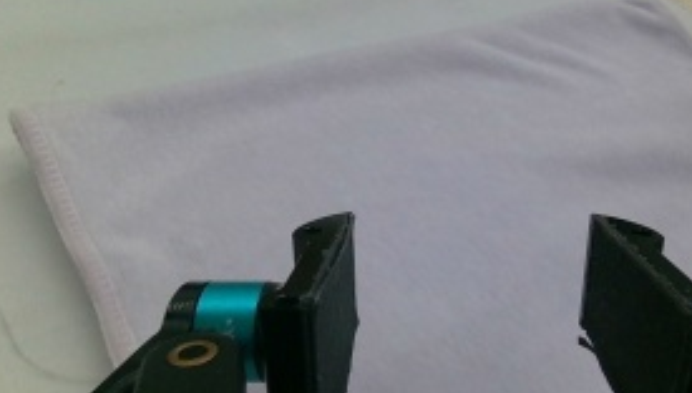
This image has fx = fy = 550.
Q1. depth of the towel near x=489, y=119
A1. 25.8 cm

Q2. Please tell me whether the spot at x=167, y=389 or the spot at x=529, y=149 is farther from the camera.
A2. the spot at x=529, y=149

Q3. Checking: how far is the spot at x=182, y=351 from my camera right now?
A3. 7.0 cm

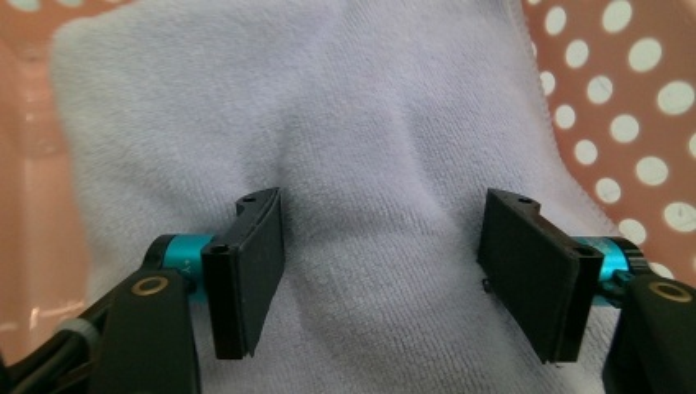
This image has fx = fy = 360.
Q4. depth of the spot at x=312, y=58
A4. 13.1 cm

Q5. Please tell me whether the spot at x=468, y=164 or the spot at x=119, y=240 is farther from the camera.
A5. the spot at x=468, y=164

Q6. Checking: how far is the spot at x=146, y=189 from my camera right now?
A6. 10.3 cm

